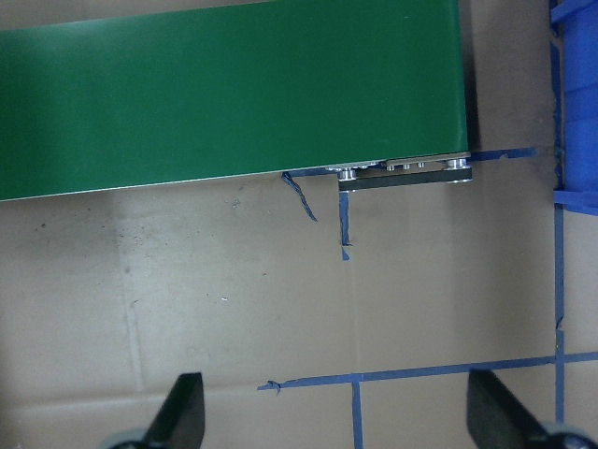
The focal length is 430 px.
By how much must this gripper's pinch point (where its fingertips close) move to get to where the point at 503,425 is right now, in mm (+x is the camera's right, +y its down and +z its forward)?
(44, -3, -42)

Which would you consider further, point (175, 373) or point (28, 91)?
point (175, 373)

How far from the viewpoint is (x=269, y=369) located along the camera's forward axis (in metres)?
0.498

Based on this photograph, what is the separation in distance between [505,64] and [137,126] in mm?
382

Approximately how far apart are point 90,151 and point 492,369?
489 mm

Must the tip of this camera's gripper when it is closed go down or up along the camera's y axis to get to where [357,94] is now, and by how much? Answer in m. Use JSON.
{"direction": "up", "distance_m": 0.176}

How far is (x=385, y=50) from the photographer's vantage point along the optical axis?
0.392 metres

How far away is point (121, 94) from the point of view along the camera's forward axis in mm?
394

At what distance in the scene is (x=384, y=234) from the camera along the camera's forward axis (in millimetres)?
482

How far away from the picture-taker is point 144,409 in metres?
0.501

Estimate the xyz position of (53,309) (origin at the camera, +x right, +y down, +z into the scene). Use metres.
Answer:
(-0.277, 0.095, 0.485)

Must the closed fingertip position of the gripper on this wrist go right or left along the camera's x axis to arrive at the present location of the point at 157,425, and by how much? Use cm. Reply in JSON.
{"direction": "left", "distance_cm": 4.9}

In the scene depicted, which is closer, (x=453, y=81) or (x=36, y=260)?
(x=453, y=81)

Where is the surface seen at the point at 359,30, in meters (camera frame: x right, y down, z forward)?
(0.052, -0.174, 0.390)

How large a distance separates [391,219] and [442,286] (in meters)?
0.097

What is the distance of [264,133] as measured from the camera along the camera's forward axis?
0.398 meters

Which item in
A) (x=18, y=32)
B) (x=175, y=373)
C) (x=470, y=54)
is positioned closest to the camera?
(x=18, y=32)

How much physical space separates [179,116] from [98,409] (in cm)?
35.1

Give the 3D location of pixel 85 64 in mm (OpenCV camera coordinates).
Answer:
(-194, -145, 391)

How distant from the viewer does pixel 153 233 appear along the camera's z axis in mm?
478

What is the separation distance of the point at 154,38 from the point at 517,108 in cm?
37.5

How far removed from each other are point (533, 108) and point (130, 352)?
521 mm

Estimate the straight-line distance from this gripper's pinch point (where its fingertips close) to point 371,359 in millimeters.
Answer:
359

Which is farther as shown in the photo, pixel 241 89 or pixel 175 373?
pixel 175 373

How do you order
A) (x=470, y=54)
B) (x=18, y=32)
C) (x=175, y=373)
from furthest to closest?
(x=175, y=373)
(x=470, y=54)
(x=18, y=32)

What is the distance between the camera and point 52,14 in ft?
1.475

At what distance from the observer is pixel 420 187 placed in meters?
0.477
